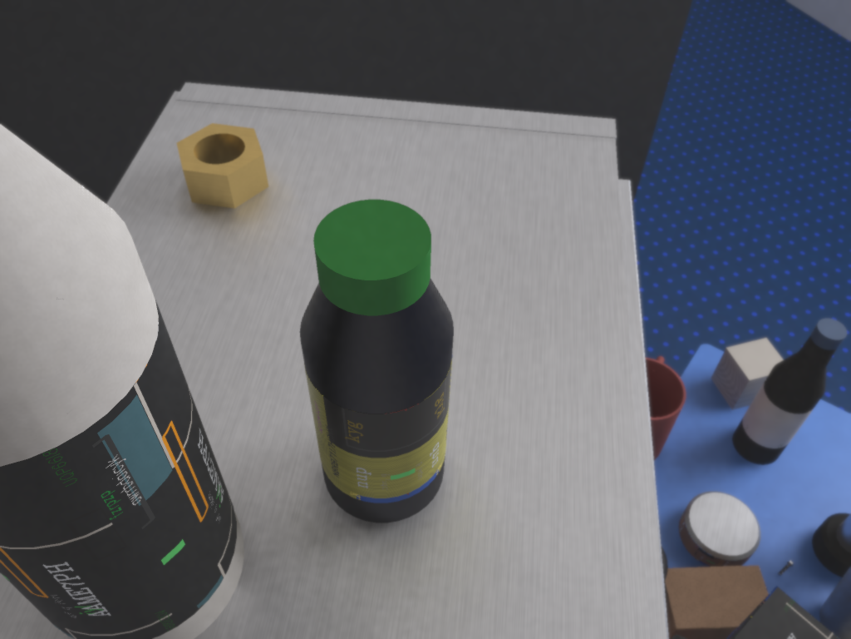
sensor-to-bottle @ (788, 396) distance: 85.4 cm
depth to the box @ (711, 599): 76.2 cm
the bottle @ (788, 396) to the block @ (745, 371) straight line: 11.5 cm
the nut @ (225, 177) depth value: 35.8 cm
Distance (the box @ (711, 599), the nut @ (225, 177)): 65.7 cm
